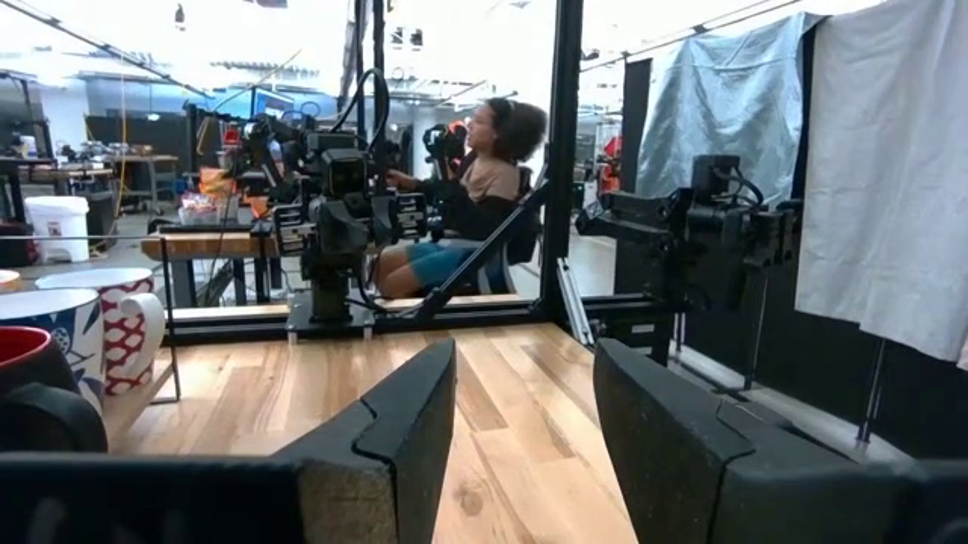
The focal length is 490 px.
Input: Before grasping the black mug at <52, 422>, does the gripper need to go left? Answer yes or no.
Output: yes
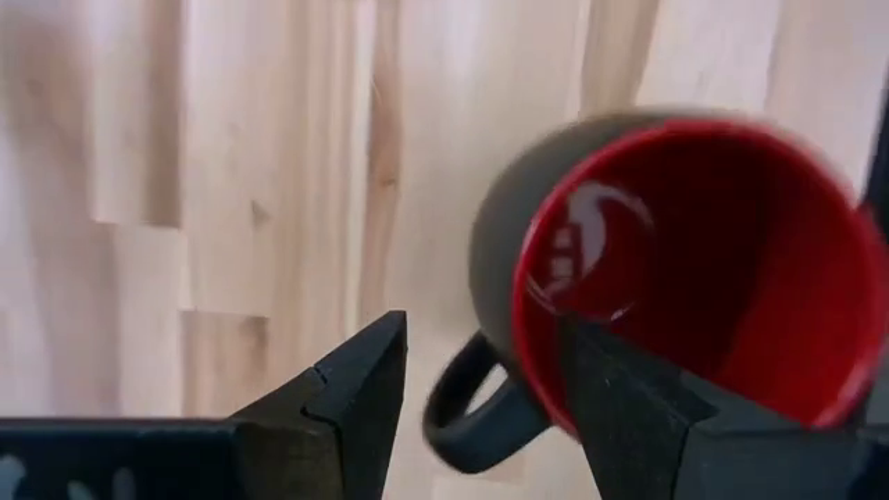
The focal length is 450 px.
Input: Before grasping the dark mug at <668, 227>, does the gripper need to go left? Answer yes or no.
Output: no
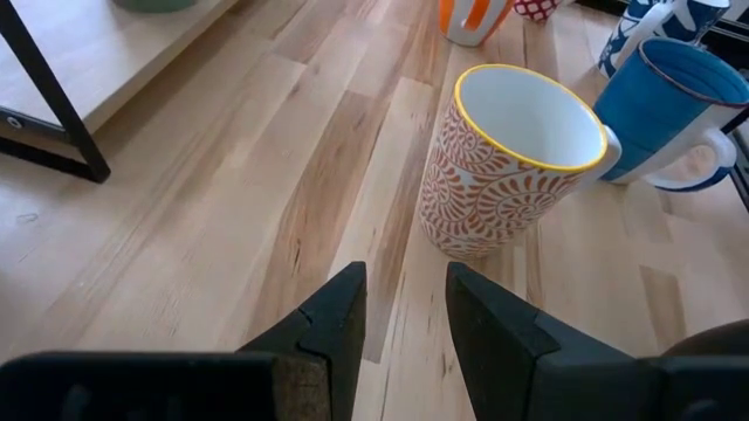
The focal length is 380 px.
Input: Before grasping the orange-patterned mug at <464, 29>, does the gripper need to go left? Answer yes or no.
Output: no
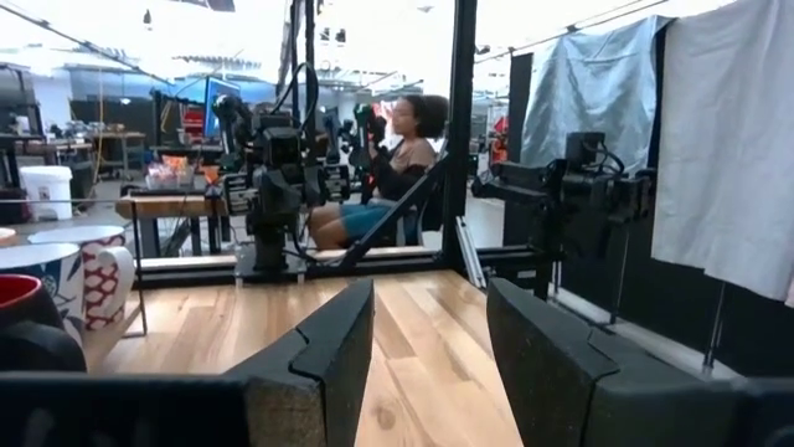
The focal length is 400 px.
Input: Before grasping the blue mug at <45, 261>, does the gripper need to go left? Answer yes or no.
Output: yes
